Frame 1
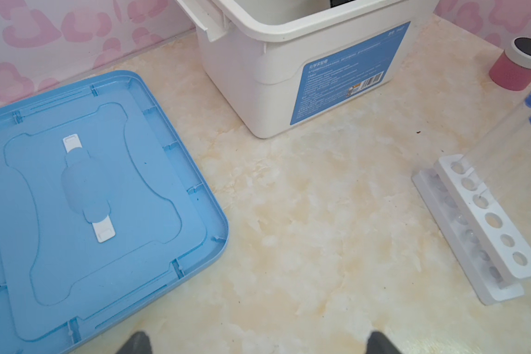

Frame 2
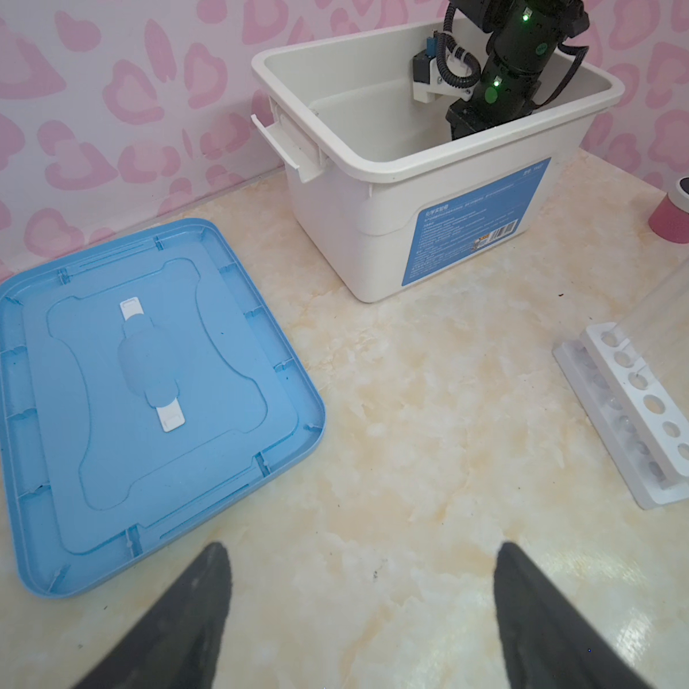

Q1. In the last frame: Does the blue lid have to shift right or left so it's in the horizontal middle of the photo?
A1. Right

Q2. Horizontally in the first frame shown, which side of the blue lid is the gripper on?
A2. Right

